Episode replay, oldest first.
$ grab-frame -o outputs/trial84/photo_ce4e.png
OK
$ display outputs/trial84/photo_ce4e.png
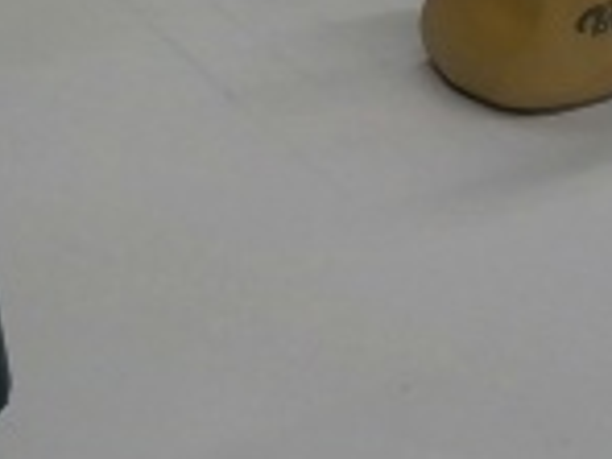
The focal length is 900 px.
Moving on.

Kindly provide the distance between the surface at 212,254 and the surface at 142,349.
3.7 cm
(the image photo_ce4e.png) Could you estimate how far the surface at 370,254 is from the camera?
Roughly 22.9 cm from the viewpoint.
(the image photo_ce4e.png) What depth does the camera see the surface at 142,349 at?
About 19.9 cm.
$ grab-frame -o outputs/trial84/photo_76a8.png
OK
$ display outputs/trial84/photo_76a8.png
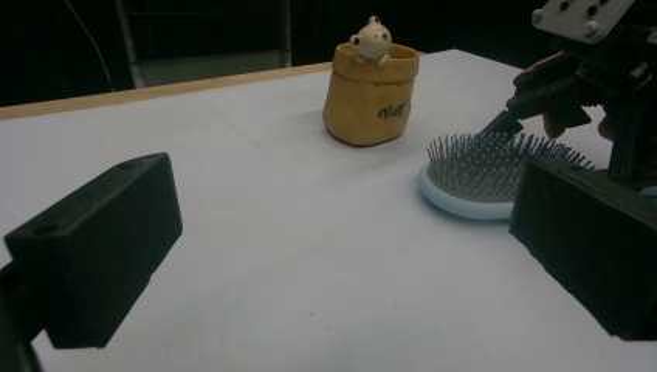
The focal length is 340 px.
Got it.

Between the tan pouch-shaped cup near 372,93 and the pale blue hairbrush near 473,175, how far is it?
10.7 cm or so.
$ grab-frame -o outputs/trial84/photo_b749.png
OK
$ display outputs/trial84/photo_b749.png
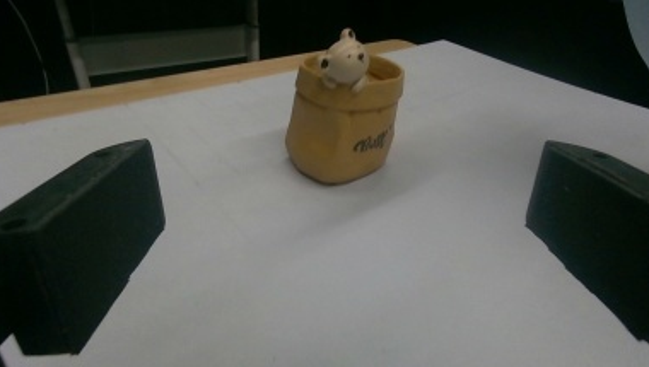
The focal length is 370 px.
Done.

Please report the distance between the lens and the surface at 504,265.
The depth is 22.6 cm.
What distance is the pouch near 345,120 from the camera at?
That's 24.4 cm.
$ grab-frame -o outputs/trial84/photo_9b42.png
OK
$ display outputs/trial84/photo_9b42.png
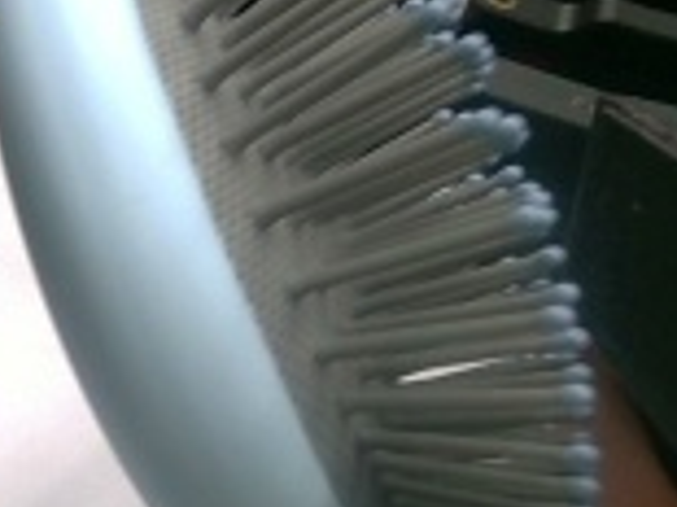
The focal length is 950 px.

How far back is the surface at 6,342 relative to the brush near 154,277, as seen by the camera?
Roughly 25.2 cm farther from the camera.
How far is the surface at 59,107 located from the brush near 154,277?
I get 1.4 cm.
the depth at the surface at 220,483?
Looks like 6.6 cm.
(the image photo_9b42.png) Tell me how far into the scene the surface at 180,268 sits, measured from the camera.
Looks like 6.3 cm.
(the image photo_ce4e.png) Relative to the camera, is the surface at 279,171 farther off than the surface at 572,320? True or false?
true
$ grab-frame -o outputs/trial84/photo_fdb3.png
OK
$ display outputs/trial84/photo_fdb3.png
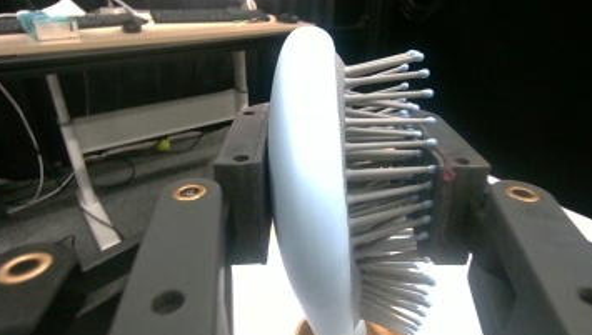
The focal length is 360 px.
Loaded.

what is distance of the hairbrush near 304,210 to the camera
It's roughly 7.8 cm from the lens.
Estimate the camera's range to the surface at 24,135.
Estimated at 145.2 cm.
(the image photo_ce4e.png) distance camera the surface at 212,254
22.7 cm, roughly.
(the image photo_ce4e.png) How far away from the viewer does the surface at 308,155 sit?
Roughly 26.8 cm.
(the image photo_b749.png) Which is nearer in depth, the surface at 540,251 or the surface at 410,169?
The surface at 540,251 is nearer the lens.
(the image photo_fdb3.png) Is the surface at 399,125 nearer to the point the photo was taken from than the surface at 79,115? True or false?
true
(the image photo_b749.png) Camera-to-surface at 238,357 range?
Estimated at 16.5 cm.
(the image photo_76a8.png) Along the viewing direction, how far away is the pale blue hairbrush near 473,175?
I'd say 23.2 cm.
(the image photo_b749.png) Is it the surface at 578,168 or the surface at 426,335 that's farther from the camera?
My answer is the surface at 426,335.
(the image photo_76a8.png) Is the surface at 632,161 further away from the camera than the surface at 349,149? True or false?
false
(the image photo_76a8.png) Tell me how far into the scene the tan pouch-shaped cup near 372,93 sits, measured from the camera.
28.1 cm from the camera.
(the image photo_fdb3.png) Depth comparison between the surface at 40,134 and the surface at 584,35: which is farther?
The surface at 40,134 is the farther one.
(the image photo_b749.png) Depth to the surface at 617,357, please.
Roughly 18.3 cm from the viewpoint.
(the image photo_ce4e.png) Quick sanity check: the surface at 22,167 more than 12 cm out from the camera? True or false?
true
